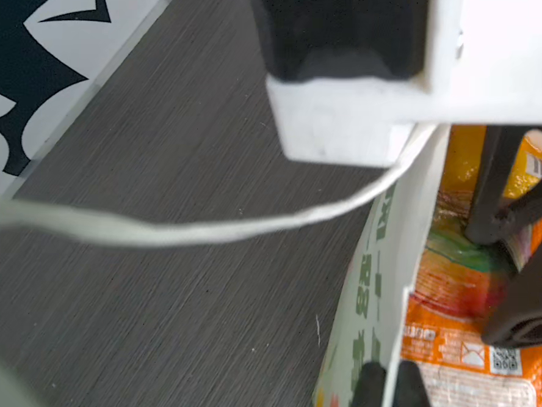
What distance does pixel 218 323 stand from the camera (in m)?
0.39

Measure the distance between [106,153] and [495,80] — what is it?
0.45m

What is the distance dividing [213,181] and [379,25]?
365 millimetres

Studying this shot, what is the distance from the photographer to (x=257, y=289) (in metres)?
0.38

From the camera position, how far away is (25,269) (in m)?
0.47

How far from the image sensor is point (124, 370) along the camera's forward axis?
41.2 centimetres

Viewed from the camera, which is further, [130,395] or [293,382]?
[130,395]

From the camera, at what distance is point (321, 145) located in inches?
3.40

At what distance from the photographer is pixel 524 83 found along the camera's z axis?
6.3cm

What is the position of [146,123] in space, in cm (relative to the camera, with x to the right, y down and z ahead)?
(-12.0, -8.0, 46.5)

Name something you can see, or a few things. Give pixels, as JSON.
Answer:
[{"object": "cord handle", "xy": [140, 234]}]

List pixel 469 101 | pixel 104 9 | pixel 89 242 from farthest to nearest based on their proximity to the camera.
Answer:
pixel 104 9
pixel 89 242
pixel 469 101

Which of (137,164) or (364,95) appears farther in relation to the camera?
(137,164)

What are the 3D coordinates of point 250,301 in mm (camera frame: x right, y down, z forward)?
(-12, 77, 384)

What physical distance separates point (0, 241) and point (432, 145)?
0.49 m

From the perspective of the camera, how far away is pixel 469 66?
0.07m

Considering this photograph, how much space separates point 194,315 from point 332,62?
35.3cm

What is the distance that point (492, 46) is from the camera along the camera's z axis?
0.224 ft
